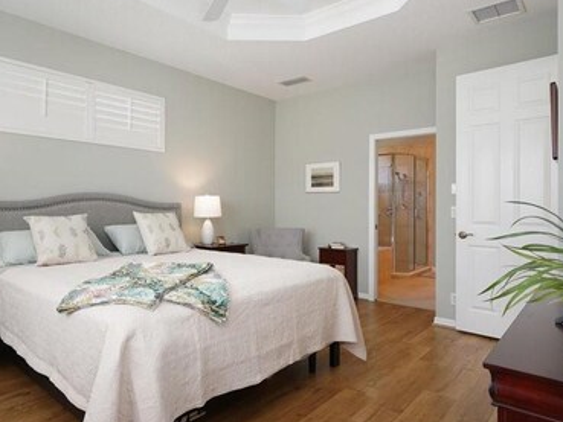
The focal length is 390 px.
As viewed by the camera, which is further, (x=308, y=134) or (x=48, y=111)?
(x=308, y=134)

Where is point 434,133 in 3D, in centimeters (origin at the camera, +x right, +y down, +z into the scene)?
(166, -88, 475)

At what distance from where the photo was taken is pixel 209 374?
1.83 meters

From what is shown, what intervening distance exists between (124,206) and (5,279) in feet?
5.12

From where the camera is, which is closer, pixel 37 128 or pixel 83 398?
pixel 83 398

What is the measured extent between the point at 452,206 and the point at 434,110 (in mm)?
1197

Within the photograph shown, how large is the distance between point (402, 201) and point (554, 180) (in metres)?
3.71

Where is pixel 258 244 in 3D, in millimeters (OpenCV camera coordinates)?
(-362, 455, 5403)

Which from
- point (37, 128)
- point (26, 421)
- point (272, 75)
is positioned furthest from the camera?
point (272, 75)

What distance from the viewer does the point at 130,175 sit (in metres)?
3.94

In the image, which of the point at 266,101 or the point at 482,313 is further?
the point at 266,101

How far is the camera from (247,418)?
219 cm

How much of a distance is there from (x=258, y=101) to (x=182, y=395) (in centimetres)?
471

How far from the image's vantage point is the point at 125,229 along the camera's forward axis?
3.54 m

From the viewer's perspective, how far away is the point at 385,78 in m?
5.04

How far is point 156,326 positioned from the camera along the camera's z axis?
5.21 ft

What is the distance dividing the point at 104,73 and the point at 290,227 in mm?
3250

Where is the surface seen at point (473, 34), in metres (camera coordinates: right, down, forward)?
(1.73, -1.65, 3.95)

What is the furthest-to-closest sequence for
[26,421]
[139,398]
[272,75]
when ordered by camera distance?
[272,75] → [26,421] → [139,398]

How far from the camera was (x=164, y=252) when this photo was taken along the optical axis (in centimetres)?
352

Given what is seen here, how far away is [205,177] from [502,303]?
131 inches

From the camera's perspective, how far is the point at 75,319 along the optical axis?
1662mm

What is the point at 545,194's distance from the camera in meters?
3.59
